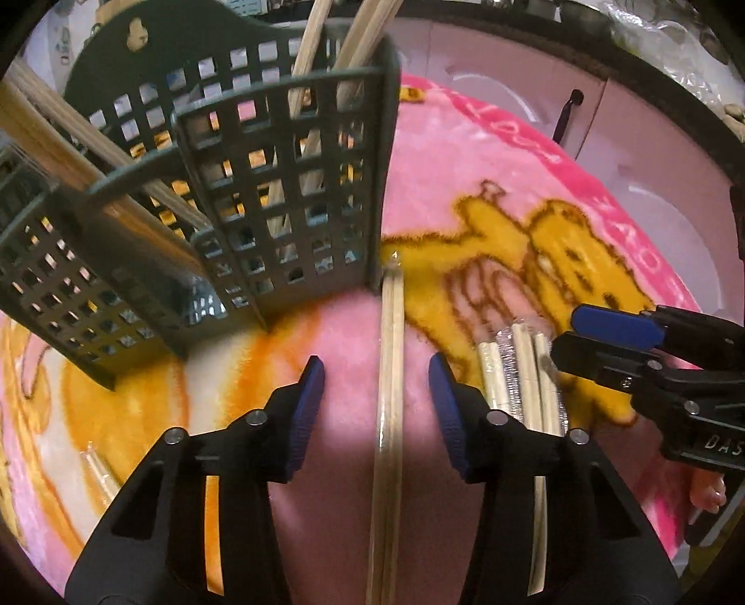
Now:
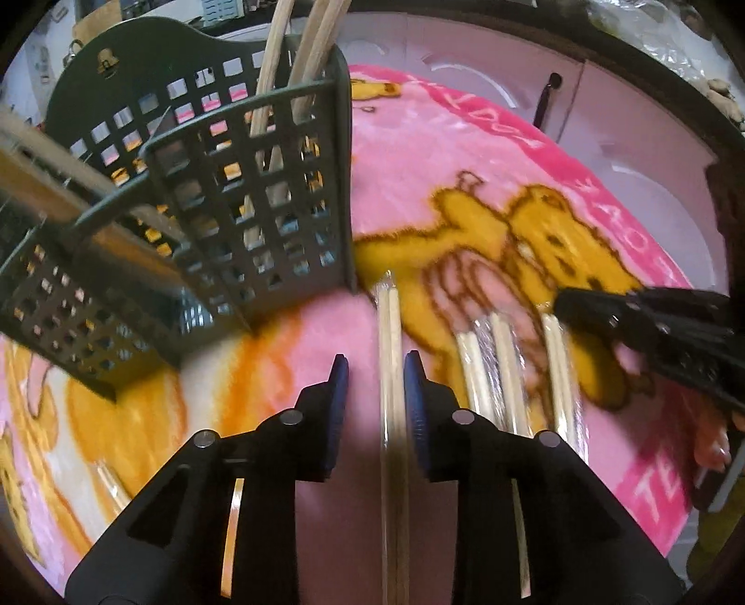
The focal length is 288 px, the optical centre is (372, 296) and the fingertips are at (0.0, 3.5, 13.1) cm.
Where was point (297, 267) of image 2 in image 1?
[319, 262]
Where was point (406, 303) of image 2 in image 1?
[427, 308]
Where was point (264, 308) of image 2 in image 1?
[280, 303]
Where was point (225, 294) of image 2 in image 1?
[242, 285]
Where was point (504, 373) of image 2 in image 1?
[524, 384]
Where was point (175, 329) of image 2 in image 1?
[183, 318]
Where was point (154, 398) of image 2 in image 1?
[156, 389]
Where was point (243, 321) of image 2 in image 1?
[258, 315]
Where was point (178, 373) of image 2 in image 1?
[183, 364]
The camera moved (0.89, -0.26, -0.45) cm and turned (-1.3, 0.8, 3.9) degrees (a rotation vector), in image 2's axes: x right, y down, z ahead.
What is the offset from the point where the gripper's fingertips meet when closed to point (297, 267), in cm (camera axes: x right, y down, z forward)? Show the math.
Same point in image 1: (319, 262)
Lens distortion: too large to triangulate
Depth ~ 13.1 cm
Right of the camera = (x - centre x) * depth / focal length = (297 - 372) * 13.1 / 288 = -3.4 cm
Down from the camera = (y - centre y) * depth / focal length = (267 - 296) * 13.1 / 288 = -1.3 cm
Offset = (right, down, depth) - fingertips = (-3.4, -1.3, 13.1) - (0.0, 3.5, 13.1) = (-3.4, -4.8, 0.0) cm
Between the fingers? no
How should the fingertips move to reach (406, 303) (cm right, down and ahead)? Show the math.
Same point in image 1: (427, 308)
Lens distortion: too large to triangulate
Depth ~ 15.0 cm
Right of the camera = (x - centre x) * depth / focal length = (406 - 372) * 15.0 / 288 = 1.8 cm
Down from the camera = (y - centre y) * depth / focal length = (303 - 296) * 15.0 / 288 = 0.4 cm
Offset = (right, down, depth) - fingertips = (1.8, 0.4, 15.0) - (0.0, 3.5, 13.1) = (1.8, -3.1, 1.9) cm
Between the fingers? no
